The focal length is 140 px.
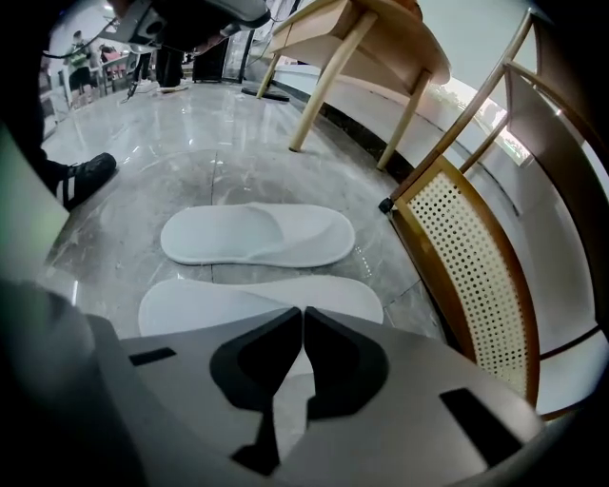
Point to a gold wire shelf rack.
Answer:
(477, 247)

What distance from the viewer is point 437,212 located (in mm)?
222

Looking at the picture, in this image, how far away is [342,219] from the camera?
25.3cm

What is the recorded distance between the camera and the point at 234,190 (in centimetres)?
22.5

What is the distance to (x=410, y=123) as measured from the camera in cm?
42.4

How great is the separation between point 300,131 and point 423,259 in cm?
43.1

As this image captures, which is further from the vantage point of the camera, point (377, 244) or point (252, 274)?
point (377, 244)

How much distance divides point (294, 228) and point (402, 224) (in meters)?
0.26

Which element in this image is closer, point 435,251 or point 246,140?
point 435,251

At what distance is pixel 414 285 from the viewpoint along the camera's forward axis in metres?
0.25

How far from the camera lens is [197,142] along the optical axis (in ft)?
0.88

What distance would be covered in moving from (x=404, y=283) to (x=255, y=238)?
28.2cm

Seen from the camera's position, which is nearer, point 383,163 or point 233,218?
point 233,218

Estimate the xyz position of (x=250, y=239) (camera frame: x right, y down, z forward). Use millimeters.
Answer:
(-72, 0, 182)

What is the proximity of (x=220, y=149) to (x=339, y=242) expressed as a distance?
0.33 meters

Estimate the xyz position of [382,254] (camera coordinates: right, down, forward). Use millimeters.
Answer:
(150, 29, 264)

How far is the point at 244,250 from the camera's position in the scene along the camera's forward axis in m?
0.17

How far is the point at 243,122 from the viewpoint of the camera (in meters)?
0.40
